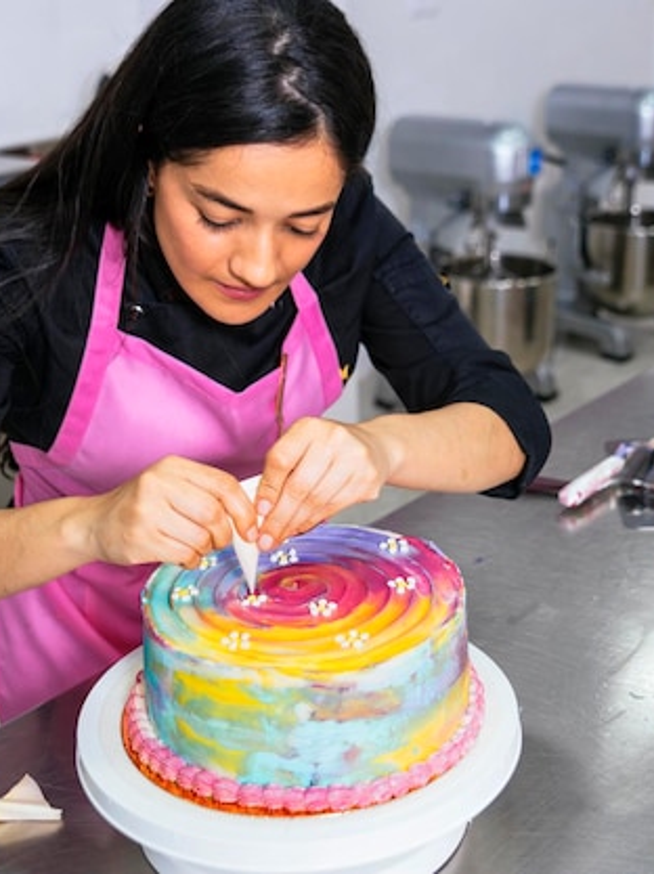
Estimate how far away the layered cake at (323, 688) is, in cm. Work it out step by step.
Edges: (125, 701), (481, 701)
Actual size ≈ 26.0 cm
Size in pixels = 481 - 125 = 356 px
Focal length ≈ 1390 px
Distance = focal length · actual size / size in pixels = 1390 · 26.0 / 356 = 101.5 cm
